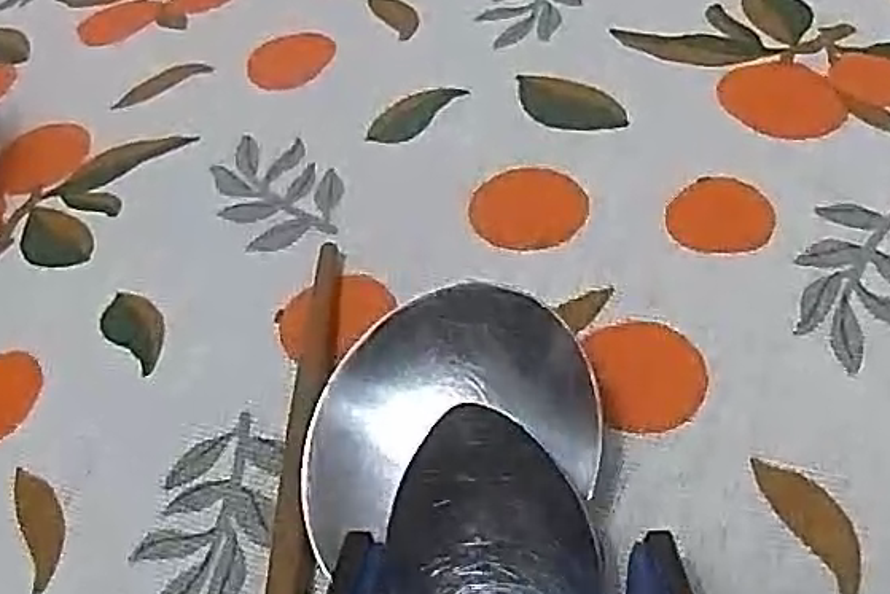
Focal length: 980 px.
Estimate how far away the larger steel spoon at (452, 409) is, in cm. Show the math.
Physical size: about 4.3 cm
Edges: (306, 456), (588, 366)
Size in the image = sqrt((588 - 306)^2 + (456 - 366)^2) = 296 px
Distance = focal length * physical size / size in the image = 980 * 4.3 / 296 = 14.2 cm
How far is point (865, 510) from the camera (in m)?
0.132
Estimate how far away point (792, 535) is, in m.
0.131
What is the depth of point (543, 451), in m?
0.130
